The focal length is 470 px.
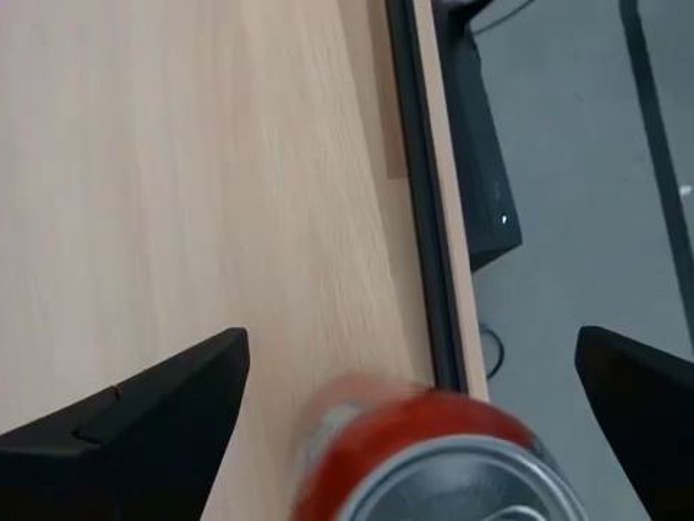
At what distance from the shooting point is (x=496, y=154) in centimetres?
77.0

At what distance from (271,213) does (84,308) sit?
0.285ft

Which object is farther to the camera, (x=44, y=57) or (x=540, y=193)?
(x=540, y=193)

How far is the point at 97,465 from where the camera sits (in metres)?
0.059

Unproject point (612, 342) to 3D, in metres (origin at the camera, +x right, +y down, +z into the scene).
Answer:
(0.053, 0.016, 0.091)

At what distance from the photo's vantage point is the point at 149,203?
211mm

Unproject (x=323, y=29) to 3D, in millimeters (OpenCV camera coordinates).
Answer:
(-11, -114, 234)

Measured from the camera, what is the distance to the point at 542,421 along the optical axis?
117.2 cm

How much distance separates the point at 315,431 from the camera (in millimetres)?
202

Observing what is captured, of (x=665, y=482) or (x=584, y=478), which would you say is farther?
(x=584, y=478)

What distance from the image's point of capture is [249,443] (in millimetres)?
199

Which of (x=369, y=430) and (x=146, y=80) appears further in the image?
(x=146, y=80)

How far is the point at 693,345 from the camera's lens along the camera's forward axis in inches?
49.45

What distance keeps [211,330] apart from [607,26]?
1.645 metres

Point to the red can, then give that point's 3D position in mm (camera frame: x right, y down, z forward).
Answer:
[430,456], at (17, 40, 94)

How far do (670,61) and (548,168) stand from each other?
1.910ft

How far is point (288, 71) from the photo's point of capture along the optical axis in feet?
0.750

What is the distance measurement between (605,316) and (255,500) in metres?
1.280
